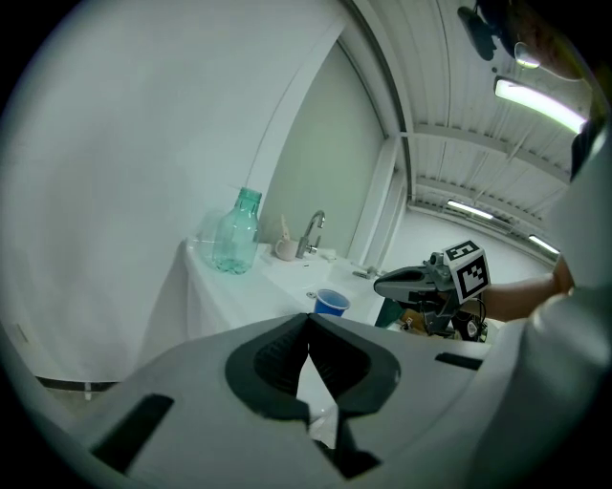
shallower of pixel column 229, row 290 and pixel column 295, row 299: pixel column 229, row 290
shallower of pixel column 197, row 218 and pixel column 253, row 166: pixel column 197, row 218
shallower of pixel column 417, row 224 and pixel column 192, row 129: pixel column 192, row 129
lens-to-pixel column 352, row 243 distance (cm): 187.4
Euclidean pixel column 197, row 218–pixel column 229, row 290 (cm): 26.7
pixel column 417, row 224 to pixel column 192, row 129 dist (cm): 467.1
